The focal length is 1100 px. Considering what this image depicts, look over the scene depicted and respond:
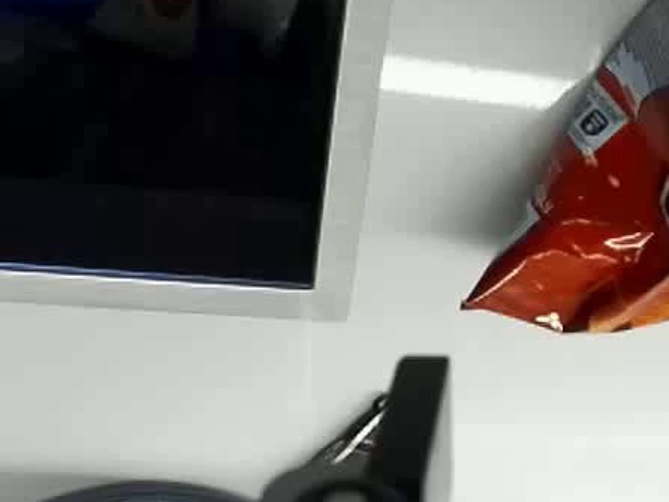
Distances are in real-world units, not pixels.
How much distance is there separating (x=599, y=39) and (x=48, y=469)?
33.0cm

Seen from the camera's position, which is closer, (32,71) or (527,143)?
(527,143)

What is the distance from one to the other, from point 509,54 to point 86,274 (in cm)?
20.3

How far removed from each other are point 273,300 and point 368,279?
0.142 ft

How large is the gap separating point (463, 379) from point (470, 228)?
0.086 m

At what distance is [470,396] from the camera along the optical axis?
54.0cm

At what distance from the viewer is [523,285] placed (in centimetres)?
44.7

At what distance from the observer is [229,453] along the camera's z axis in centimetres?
55.5

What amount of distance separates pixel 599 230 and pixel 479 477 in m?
0.190

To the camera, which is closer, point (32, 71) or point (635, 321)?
point (635, 321)

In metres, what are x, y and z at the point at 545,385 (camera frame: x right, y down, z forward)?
(0.105, 0.067, 0.538)

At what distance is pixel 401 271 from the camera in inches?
19.72

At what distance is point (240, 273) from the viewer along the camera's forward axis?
50.2 centimetres

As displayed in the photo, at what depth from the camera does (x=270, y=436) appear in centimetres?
55.0

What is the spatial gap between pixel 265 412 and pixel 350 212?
118mm

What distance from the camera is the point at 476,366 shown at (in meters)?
0.531

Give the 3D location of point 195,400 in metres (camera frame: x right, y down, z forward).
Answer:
(-0.064, 0.071, 0.537)

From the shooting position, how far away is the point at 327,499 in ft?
0.380

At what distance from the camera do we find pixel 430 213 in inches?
19.09

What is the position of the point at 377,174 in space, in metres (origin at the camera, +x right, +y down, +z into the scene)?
(0.019, -0.033, 0.475)
